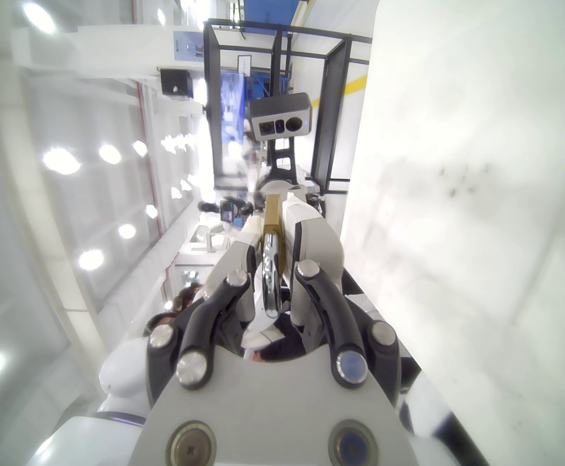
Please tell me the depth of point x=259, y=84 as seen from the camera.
The camera sees point x=259, y=84 at a depth of 3.99 meters.
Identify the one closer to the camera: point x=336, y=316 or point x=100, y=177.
Between point x=100, y=177 and point x=336, y=316, the nearer to the camera turns out to be point x=336, y=316.
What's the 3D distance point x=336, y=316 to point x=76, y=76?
Point x=336, y=316 and point x=76, y=76 sit about 4.76 meters from each other.
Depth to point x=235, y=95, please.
Point x=235, y=95 is at a depth of 4.01 meters.
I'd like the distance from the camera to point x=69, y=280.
Point x=69, y=280 is at a depth of 3.22 meters.
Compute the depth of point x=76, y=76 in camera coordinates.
Looking through the camera, point x=76, y=76 is about 2.86 meters away.
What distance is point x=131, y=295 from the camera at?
In this image, the depth of point x=131, y=295 is roughly 4.33 meters.
